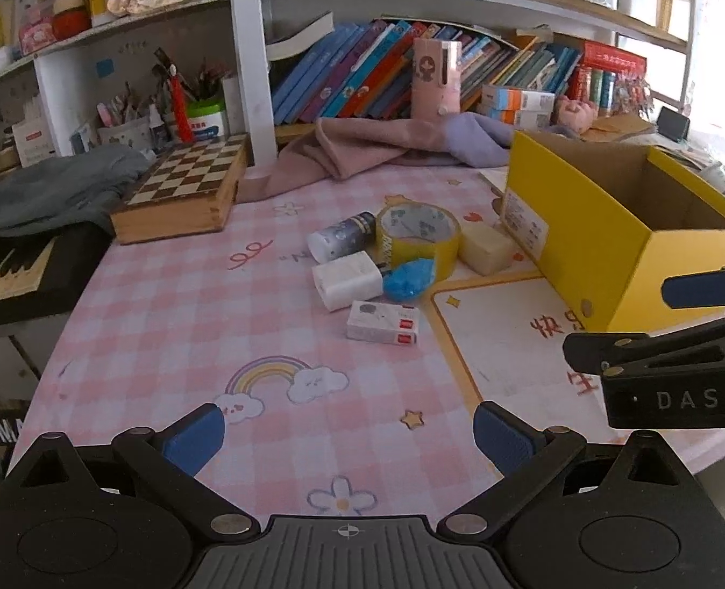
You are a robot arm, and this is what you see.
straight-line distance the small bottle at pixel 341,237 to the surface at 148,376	22.4 cm
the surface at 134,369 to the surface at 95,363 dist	4.8 cm
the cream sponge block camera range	37.8 cm
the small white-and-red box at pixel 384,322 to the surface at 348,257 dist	7.8 cm
